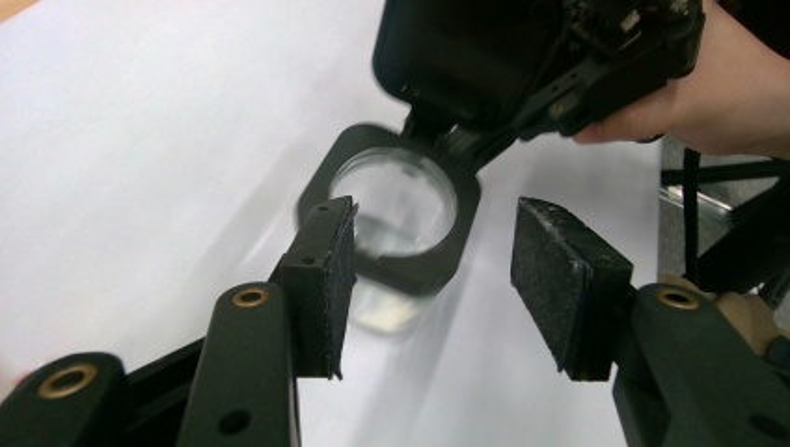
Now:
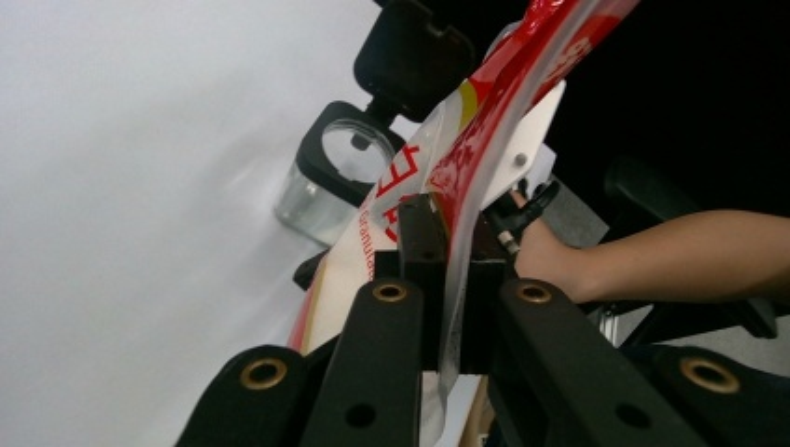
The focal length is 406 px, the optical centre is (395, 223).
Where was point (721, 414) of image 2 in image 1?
on the gripper
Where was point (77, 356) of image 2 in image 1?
out of view
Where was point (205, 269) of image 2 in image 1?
hidden
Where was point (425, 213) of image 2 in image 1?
moved
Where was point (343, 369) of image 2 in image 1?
on the gripper
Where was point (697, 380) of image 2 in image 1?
on the gripper
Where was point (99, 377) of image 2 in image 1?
out of view
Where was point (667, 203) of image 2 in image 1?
out of view
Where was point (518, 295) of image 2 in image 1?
on the gripper
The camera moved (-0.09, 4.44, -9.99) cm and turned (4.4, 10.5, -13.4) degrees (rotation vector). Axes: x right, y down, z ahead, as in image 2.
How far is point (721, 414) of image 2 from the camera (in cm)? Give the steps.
In image 1: it moves with the camera, so can't triangulate
Depth by eye ~ 5.1 cm
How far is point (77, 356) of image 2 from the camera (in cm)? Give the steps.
In image 1: out of view, so can't triangulate
Depth by eye ~ 22.5 cm
